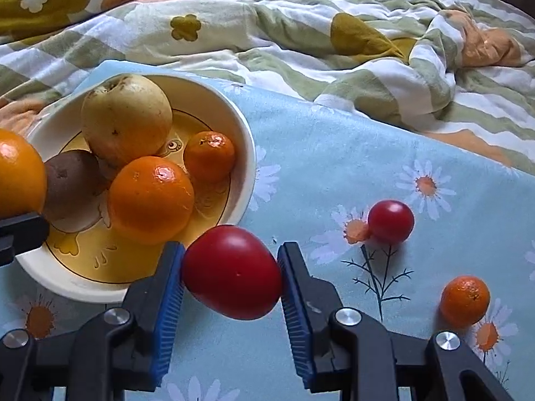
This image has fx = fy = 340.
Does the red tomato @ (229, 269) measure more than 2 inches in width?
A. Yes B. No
B. No
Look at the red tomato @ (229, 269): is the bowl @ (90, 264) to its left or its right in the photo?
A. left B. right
A. left
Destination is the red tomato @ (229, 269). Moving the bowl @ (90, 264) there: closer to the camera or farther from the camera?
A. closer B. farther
A. closer
